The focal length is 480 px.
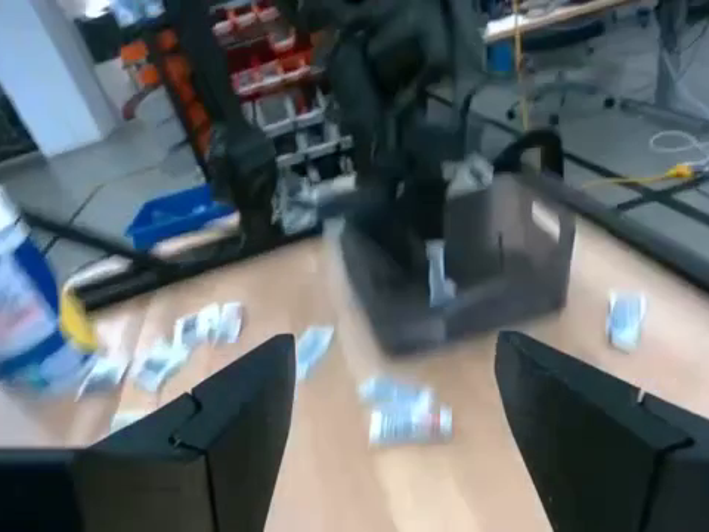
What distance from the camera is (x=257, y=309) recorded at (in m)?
0.565

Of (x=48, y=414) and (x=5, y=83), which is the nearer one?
(x=48, y=414)

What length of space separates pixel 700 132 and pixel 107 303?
115.16 inches

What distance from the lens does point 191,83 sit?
57.3 cm

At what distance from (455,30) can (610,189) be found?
90.46 inches

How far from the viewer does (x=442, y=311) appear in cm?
41.7

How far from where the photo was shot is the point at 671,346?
1.201 feet

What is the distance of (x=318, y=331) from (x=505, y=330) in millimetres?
186

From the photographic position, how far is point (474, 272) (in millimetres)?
513

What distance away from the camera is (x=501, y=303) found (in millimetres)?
413

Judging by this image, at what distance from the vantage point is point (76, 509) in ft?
0.118

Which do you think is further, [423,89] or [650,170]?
[650,170]

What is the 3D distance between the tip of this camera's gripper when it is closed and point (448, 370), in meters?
0.314

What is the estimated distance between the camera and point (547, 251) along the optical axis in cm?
45.6

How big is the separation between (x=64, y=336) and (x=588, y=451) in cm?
55.9

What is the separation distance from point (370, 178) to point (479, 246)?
180mm

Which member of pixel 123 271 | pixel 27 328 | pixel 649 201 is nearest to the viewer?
pixel 27 328

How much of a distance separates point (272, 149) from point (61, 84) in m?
5.419

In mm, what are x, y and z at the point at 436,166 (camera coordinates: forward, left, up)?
(390, -66, 81)

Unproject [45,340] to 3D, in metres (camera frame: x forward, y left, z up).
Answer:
(0.492, 0.324, -0.078)

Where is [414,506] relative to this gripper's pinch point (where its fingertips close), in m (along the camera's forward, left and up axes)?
(0.202, -0.030, -0.137)

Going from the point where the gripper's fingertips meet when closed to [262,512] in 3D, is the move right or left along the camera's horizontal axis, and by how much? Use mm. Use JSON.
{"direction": "left", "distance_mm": 24}

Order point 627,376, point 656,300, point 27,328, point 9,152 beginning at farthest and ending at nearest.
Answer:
point 9,152 > point 27,328 > point 656,300 > point 627,376

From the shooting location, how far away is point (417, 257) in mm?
430

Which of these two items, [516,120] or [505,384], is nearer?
[505,384]

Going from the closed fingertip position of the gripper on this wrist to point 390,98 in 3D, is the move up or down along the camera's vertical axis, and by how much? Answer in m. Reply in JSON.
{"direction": "up", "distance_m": 0.155}

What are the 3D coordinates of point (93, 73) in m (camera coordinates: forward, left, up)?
(5.065, 2.796, 2.066)
